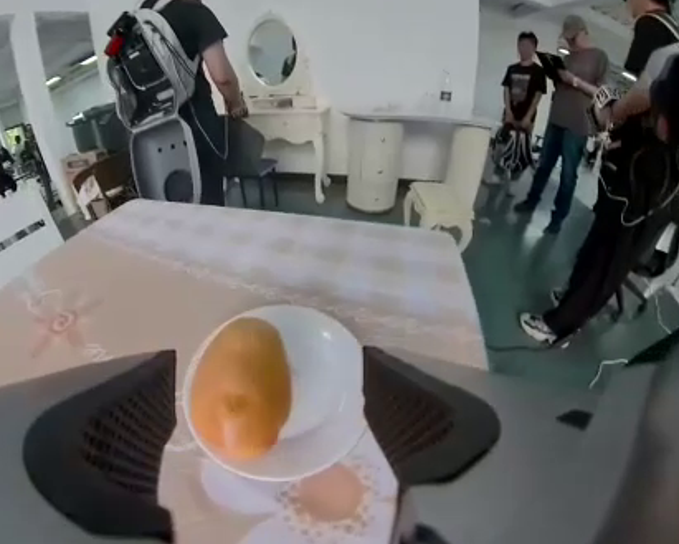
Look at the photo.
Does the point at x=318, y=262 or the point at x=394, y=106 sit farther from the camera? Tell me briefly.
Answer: The point at x=394, y=106, I'd say.
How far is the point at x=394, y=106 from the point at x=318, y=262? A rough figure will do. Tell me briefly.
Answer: Approximately 2.0 m.
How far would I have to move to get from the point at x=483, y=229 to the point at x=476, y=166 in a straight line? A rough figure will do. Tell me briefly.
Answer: Just about 0.5 m.
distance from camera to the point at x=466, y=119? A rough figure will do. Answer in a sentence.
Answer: That's 1.5 m.
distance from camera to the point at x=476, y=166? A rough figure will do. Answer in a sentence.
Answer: I'd say 1.7 m.
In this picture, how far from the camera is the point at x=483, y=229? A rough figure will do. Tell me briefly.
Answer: Depth: 1.9 m.
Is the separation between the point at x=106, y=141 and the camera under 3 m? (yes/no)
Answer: yes
